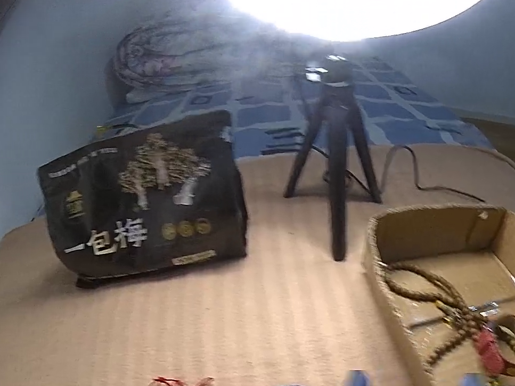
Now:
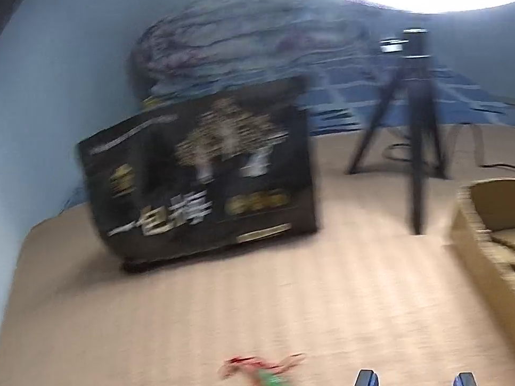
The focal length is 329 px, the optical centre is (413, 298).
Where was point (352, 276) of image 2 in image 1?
[267, 302]
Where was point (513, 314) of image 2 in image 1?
[405, 349]
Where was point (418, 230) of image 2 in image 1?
[338, 256]
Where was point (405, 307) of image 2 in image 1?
[311, 335]
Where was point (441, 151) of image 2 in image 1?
[373, 175]
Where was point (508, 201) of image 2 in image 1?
[428, 229]
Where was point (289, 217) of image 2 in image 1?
[215, 244]
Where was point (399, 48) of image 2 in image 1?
[318, 77]
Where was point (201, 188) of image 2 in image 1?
[140, 214]
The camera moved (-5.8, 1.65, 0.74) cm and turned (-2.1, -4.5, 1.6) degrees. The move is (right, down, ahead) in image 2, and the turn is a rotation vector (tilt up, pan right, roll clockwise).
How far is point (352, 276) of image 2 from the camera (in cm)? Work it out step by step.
Match in image 1: (267, 302)
Lens distortion: too large to triangulate
Depth by eye: about 28.4 cm
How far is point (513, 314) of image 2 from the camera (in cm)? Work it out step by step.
Match in image 1: (405, 349)
Lens distortion: small
With the camera's turn undone = (405, 349) rotated by (2.1, 4.5, -1.6) degrees = (432, 337)
Parallax in x = 432 - 513 = -81 px
Pixels from centre = 432 - 413 = 19 px
Depth = (focal length * move right - pixels from centre * move ahead) / parallax = (329 * (-5.8) - 19 * 0.74) / (-81) = (-1908.2 - 14.06) / (-81) = -1922.26 / (-81) = 23.7 cm
